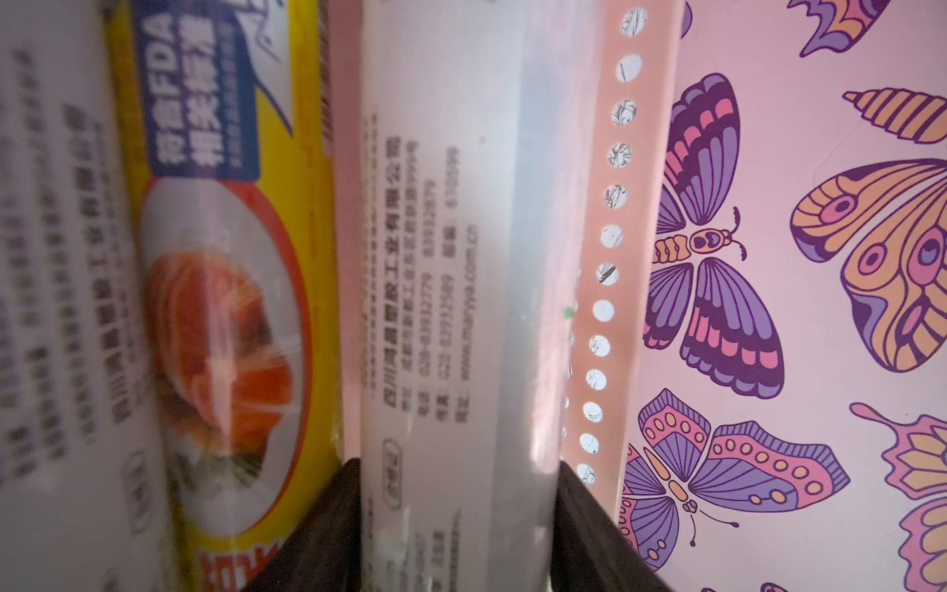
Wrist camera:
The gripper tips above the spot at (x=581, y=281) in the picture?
No.
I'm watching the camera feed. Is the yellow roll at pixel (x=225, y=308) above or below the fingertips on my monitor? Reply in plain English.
In the shot, the yellow roll at pixel (x=225, y=308) is above the fingertips.
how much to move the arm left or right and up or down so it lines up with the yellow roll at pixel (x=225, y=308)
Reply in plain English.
Correction is 1.7 inches to the left and 2.2 inches up.
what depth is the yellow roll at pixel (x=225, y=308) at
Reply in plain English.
That's 2.5 inches.
